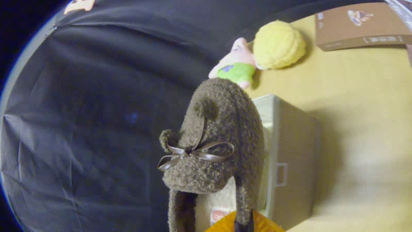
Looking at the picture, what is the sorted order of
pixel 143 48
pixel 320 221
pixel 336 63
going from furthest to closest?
pixel 143 48, pixel 336 63, pixel 320 221

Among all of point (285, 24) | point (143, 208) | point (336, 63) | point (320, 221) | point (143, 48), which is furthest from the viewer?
point (143, 48)

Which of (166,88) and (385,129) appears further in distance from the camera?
(166,88)

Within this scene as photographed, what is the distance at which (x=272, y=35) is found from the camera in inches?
15.77

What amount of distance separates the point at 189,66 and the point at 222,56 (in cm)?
22.5

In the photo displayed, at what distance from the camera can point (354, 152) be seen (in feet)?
0.754

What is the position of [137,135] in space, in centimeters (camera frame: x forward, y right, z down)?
(77.3, -33.4, 9.4)

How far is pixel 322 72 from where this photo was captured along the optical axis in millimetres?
346

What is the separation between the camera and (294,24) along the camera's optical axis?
483mm

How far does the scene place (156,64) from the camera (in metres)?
0.866

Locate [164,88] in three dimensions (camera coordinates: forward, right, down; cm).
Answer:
(88.2, -22.5, -17.4)

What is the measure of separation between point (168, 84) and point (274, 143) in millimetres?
774

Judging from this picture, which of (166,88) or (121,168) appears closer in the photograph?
(121,168)

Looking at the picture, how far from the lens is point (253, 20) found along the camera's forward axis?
2.265 ft

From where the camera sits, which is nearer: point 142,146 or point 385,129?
point 385,129

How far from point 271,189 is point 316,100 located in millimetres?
277

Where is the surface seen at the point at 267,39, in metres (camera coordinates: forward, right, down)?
(0.411, 0.152, -0.254)

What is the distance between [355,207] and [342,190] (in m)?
0.053

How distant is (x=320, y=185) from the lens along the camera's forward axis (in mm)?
269

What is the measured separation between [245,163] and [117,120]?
77.3 cm

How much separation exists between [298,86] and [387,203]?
389 mm

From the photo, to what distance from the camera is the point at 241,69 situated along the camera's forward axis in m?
0.536

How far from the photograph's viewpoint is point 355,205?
0.184 meters
